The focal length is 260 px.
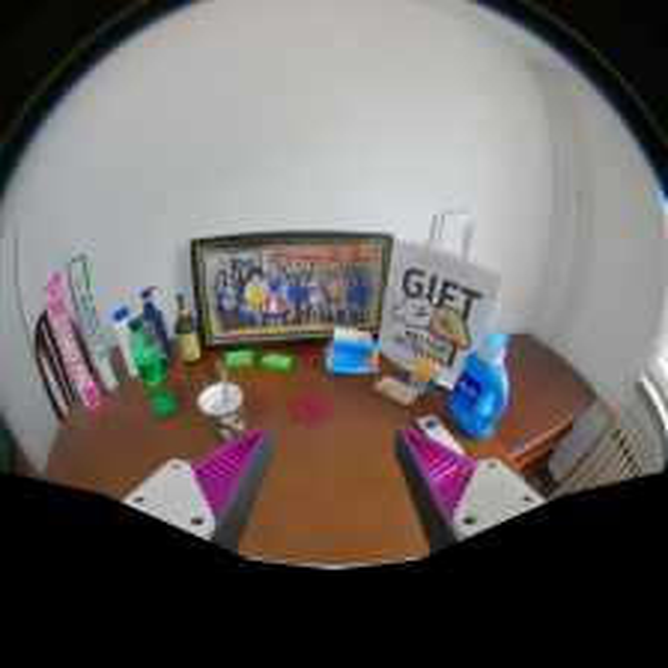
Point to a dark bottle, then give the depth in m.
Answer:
(189,329), 0.660 m

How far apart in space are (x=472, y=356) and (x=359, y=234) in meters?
0.472

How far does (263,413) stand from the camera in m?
0.569

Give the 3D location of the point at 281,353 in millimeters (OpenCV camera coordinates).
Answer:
(-161, 62, 791)

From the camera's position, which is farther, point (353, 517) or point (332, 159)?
point (332, 159)

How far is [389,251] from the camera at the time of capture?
2.566 ft

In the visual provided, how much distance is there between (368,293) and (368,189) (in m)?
0.344

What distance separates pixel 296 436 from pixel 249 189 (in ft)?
2.246

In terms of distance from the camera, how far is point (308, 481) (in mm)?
422

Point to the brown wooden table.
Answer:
(329, 448)

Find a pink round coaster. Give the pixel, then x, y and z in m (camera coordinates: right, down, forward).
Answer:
[308, 413], at (-0.059, 0.183, 0.579)

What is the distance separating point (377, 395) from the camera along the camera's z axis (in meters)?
0.645

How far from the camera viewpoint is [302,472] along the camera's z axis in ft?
1.441

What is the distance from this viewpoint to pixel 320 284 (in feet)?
2.590

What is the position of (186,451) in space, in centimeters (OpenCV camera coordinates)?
(-31.1, 24.9, 44.1)

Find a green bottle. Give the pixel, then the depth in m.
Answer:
(159, 371), 0.480 m

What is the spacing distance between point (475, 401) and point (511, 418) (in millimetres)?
303

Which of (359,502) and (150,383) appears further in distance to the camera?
(150,383)

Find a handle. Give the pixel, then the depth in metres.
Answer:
(499,395), 0.449 metres

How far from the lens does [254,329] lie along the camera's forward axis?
788 millimetres

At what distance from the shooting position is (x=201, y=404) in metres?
0.460

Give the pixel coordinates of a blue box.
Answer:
(353, 353)

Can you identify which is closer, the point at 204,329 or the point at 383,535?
the point at 383,535
